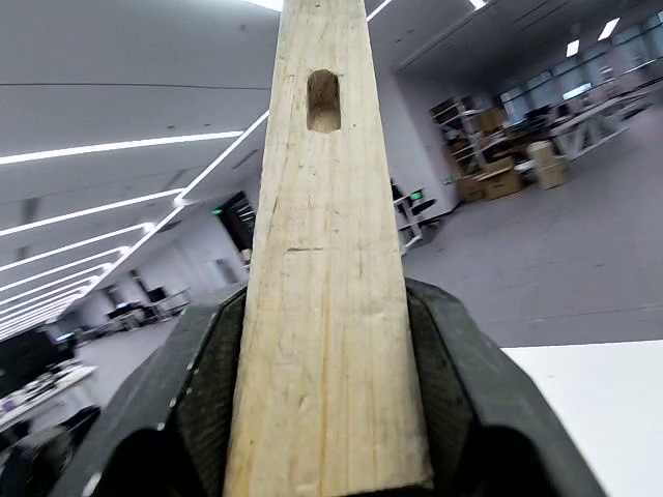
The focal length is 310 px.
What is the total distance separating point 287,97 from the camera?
3.92 inches

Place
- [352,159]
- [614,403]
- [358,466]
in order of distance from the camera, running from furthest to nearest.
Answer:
[614,403] > [352,159] > [358,466]

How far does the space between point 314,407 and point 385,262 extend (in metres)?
0.038

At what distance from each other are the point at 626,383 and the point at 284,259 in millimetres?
416

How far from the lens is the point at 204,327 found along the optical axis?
6.4 centimetres

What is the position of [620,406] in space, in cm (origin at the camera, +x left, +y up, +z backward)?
(-28.3, -13.5, -30.2)

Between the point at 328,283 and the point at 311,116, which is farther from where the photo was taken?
the point at 311,116

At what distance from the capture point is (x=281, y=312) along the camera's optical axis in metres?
0.075

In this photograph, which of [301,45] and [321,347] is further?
[301,45]

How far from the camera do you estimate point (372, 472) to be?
61 mm

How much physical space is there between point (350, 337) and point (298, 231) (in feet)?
0.101

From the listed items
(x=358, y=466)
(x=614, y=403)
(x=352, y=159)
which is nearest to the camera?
(x=358, y=466)

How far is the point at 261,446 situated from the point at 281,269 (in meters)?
0.039

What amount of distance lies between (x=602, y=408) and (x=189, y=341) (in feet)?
1.336

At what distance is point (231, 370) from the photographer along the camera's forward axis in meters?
0.070

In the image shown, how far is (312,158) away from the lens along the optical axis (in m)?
0.092

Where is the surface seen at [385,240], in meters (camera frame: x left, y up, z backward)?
(-0.015, 0.007, -0.082)

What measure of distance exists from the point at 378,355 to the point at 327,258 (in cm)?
2.7

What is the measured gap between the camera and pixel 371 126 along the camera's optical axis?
0.320 ft

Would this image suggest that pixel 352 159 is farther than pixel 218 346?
Yes

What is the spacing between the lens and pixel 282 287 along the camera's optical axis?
7.7 centimetres

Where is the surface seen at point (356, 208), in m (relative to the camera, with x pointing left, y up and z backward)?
(-0.008, 0.016, -0.086)

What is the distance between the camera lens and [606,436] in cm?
28.3
